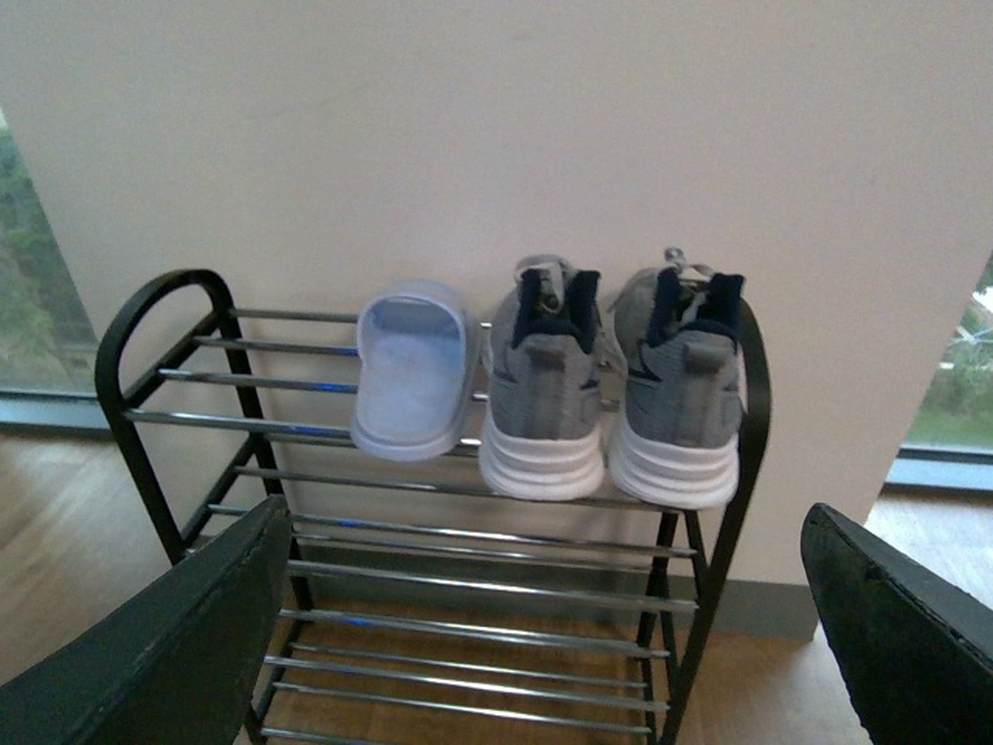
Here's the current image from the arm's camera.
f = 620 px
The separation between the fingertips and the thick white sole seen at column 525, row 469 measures 11.0 inches.
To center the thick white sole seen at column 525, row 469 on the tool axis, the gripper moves 0.3 inches right and 6.5 inches down.
